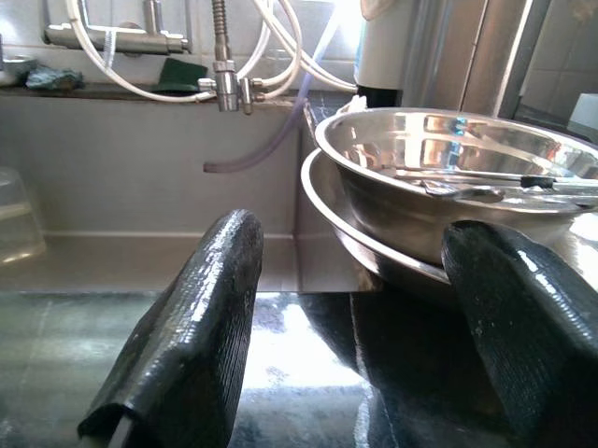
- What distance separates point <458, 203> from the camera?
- about 130mm
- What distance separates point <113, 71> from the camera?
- about 470mm
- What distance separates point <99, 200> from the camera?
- about 566mm
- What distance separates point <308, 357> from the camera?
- about 122mm
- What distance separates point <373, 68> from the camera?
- about 446mm
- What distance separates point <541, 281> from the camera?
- about 65mm
